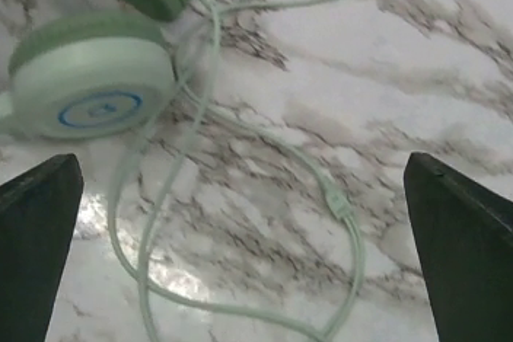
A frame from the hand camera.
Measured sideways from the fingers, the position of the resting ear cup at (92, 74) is eight centimetres left.
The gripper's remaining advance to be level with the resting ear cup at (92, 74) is twelve centimetres.
